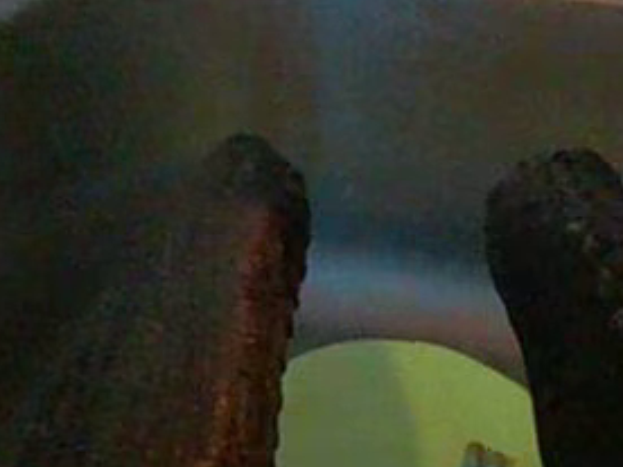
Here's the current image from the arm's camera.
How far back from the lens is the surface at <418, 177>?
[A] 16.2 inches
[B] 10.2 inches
A

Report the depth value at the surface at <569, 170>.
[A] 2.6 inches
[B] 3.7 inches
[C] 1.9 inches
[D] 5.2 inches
B

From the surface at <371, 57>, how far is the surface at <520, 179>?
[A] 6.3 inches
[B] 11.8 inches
B

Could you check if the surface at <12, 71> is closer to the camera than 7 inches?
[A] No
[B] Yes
A

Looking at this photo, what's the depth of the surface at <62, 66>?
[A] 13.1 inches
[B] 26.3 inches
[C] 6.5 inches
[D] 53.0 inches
A

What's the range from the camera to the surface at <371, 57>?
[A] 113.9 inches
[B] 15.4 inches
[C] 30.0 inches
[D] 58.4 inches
B

